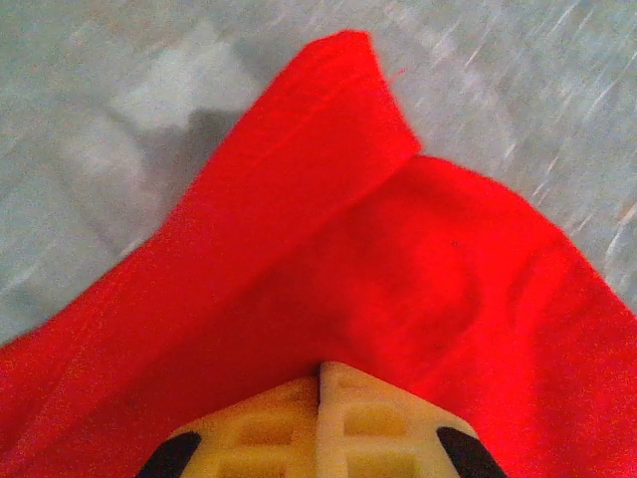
How far do you reckon point (265,424) is from point (342,56)? [centimetres] Number only.
Answer: 7.1
Report the depth value at point (452,55). [centimetres] Number only.
Answer: 8.6
How far away does point (106,401) sit from the point where this was shot? [centimetres] Number only.
Answer: 7.8
What's the camera's distance to point (80,219)? [centimetres] Number only.
Answer: 7.5
What distance is point (227,294) from the camera at? [centimetres] Number only.
Answer: 8.0
Please tell me the depth of point (265,424) as seen from the camera. [centimetres] Number only.
Answer: 6.8
How far from the camera would you say point (342,56) is? [centimetres] Number only.
Answer: 7.8
Estimate depth: point (204,244). [centimetres] Number only.
Answer: 7.7
